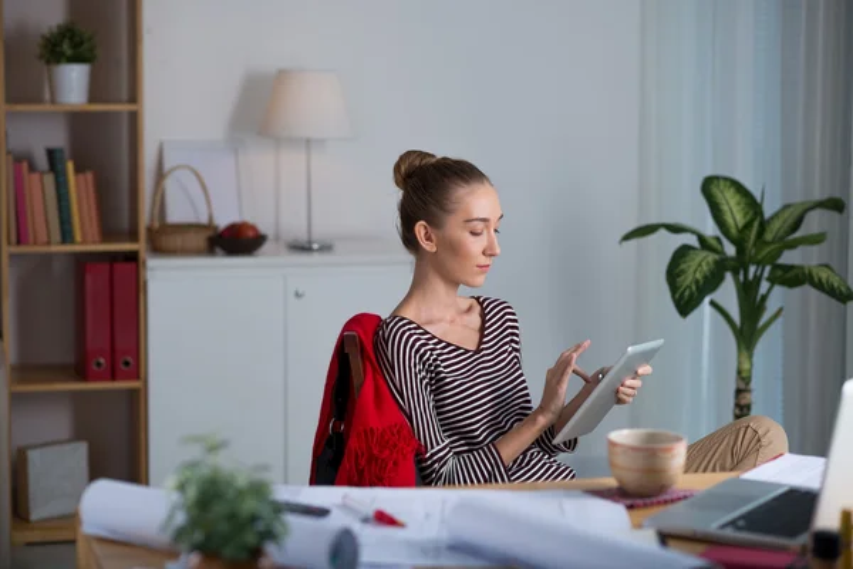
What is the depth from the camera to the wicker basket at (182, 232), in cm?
399.4
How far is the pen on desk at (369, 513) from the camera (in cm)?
173.8
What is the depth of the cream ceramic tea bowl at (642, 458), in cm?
182.8
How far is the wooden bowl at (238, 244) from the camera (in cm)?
395.3
